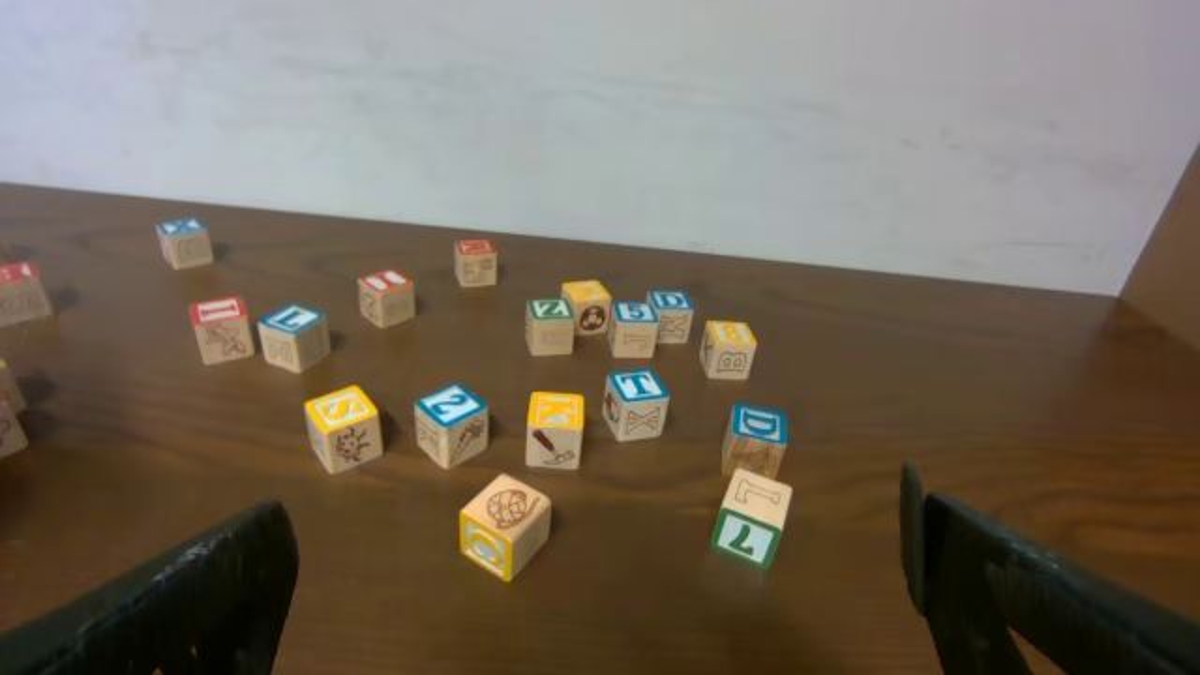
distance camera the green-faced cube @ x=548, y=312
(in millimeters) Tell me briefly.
In this image, the depth of the green-faced cube @ x=548, y=312 is roughly 426 millimeters.
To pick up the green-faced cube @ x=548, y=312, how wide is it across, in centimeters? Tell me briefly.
The span of the green-faced cube @ x=548, y=312 from edge to edge is 3.3 centimeters.
